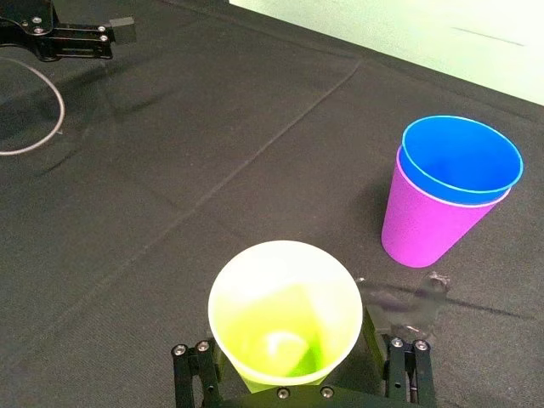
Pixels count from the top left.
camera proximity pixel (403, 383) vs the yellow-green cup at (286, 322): pixel (403, 383)
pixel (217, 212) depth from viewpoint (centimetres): 28
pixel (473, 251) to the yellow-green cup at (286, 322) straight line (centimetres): 16
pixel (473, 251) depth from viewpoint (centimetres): 25
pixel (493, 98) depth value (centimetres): 38
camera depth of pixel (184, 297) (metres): 0.23
